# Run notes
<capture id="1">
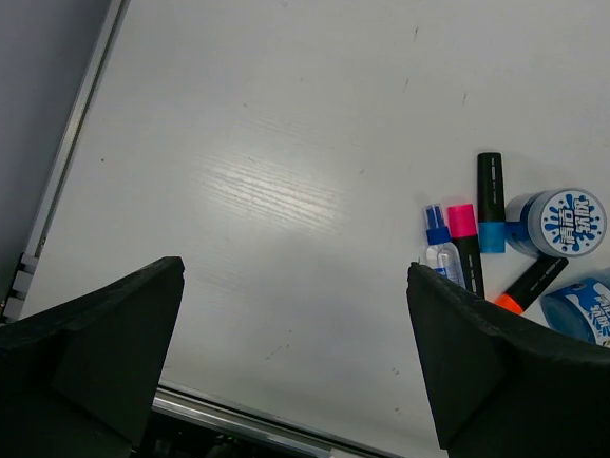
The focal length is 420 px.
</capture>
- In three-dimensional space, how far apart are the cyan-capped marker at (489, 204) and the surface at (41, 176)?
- 0.475 m.
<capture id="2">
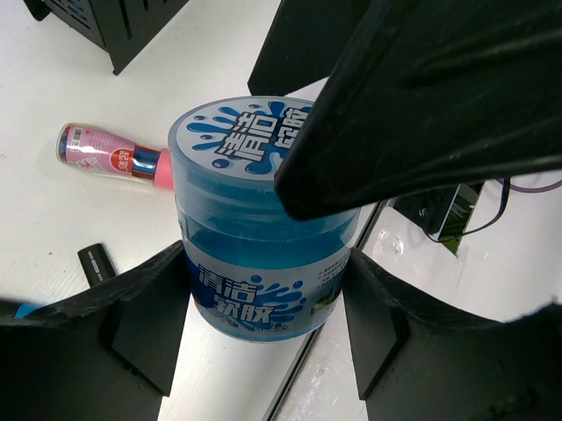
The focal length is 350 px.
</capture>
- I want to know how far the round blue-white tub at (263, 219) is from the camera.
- 0.091 m.
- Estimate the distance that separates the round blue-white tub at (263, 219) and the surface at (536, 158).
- 0.060 m.
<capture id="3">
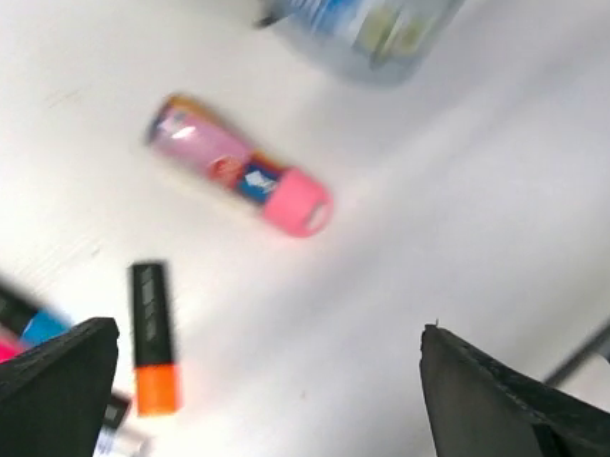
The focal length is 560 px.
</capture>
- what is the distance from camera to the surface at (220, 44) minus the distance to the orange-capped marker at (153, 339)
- 0.061 m.
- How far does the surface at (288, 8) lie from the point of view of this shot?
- 0.205 m.
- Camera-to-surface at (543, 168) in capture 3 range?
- 0.460 m.
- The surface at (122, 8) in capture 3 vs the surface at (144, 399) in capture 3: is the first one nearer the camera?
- No.
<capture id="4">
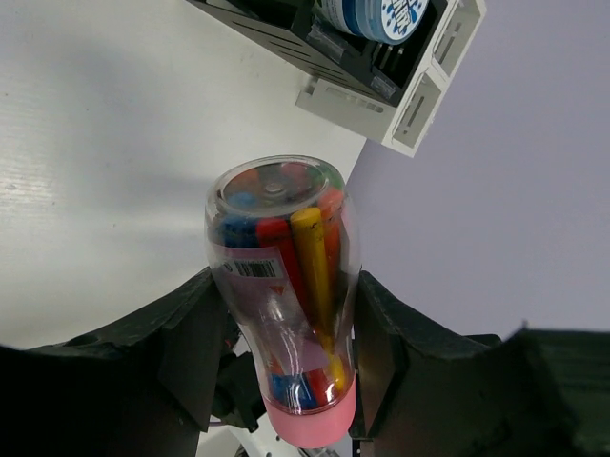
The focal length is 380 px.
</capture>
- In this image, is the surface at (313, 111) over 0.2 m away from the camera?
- Yes.
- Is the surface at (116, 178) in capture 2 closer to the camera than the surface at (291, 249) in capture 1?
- Yes.
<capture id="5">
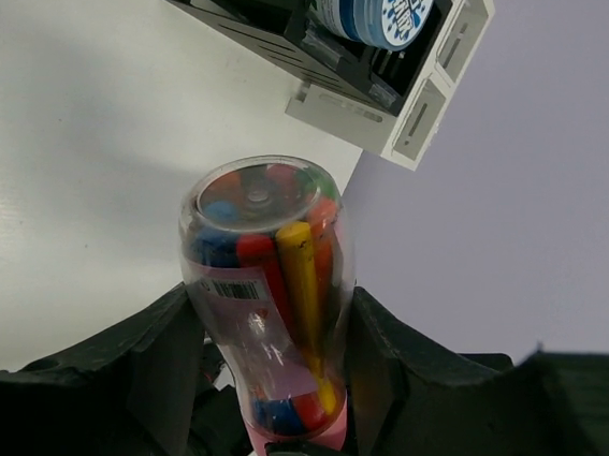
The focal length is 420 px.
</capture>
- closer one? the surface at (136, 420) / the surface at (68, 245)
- The surface at (136, 420).
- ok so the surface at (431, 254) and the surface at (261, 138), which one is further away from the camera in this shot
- The surface at (431, 254).
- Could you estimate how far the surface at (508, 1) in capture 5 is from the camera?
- 0.592 m.
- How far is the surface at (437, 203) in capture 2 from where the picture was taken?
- 0.472 m.
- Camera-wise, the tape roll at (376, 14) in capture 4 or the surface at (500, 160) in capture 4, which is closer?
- The tape roll at (376, 14) in capture 4.
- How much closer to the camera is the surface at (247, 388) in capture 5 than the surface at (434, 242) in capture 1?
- 0.274 m.
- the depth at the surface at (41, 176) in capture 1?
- 0.446 m.
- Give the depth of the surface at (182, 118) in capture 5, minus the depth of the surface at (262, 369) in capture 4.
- 0.229 m.
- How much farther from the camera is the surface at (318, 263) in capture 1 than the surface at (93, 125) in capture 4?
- 0.136 m.
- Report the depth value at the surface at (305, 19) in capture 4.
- 0.237 m.
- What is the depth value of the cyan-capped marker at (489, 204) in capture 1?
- 0.422 m.
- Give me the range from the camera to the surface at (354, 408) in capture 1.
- 0.434 m.
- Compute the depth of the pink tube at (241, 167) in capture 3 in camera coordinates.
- 0.377 m.
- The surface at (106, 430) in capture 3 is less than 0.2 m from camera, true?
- No.
